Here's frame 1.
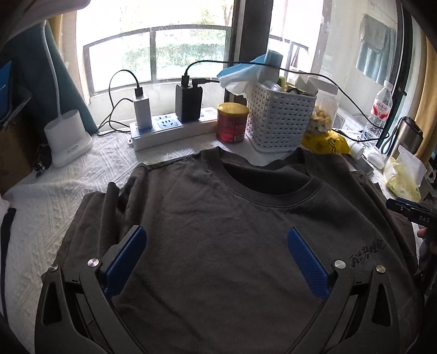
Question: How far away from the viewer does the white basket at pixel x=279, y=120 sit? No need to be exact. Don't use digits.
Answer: two hundred thirty-seven millimetres

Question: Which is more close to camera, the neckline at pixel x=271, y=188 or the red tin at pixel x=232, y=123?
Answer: the neckline

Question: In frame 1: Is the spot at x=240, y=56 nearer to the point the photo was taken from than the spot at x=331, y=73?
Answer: yep

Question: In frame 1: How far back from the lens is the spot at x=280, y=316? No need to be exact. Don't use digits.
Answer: one hundred seven millimetres

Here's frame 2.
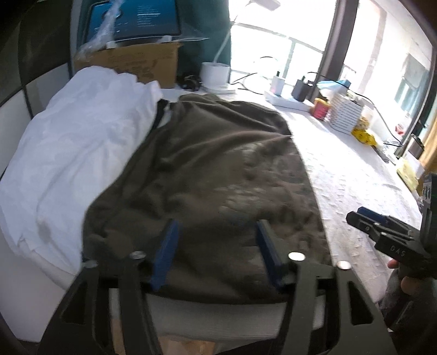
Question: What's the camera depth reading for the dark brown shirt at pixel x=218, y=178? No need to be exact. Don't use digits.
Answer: one hundred eighty-three millimetres

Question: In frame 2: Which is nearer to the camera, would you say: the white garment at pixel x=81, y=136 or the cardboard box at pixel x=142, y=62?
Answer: the white garment

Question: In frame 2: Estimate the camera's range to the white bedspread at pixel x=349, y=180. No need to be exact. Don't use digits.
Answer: two hundred fifty-nine millimetres

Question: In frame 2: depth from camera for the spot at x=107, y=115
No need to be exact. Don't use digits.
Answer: two hundred ten millimetres

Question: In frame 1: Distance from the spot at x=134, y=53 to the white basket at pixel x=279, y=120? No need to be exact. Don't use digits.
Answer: one thousand seven hundred forty-nine millimetres

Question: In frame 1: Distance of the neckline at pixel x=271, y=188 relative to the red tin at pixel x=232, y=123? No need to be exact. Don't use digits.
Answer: one hundred twenty-eight millimetres

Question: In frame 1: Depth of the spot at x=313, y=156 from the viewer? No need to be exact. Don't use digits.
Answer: two hundred fifty millimetres

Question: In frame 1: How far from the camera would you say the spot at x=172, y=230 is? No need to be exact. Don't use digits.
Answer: one hundred sixty-six millimetres

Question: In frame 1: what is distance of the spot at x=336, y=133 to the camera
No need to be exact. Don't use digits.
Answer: two hundred eighty-one millimetres

